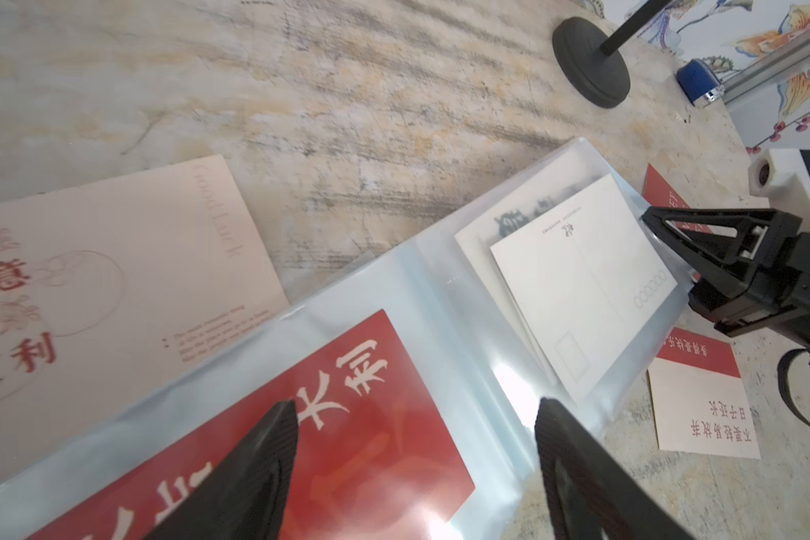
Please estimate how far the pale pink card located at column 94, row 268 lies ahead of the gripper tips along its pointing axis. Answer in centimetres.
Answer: About 5.5 cm, forward only.
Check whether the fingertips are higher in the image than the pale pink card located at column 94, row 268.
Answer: No.
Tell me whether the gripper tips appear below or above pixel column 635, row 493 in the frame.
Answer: In the frame, the gripper tips are above pixel column 635, row 493.
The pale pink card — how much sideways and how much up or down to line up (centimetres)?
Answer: 13.3 cm to the left and 1.1 cm up, roughly.
